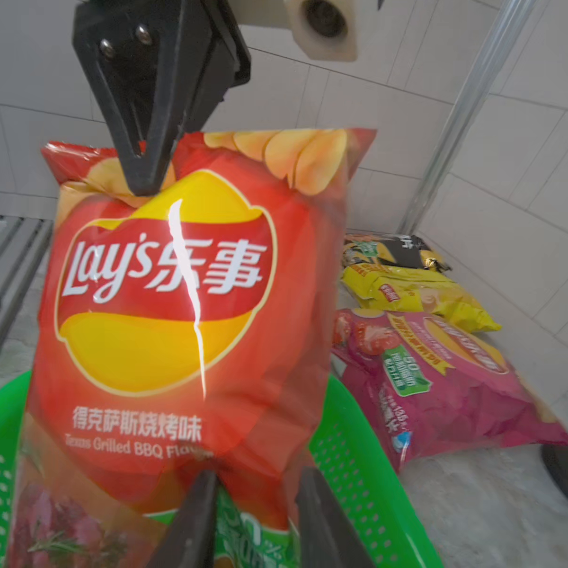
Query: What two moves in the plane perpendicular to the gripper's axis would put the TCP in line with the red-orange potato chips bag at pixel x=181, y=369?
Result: left: 0.024m, up: 0.026m
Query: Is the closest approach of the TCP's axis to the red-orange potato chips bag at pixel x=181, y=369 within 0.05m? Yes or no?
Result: yes
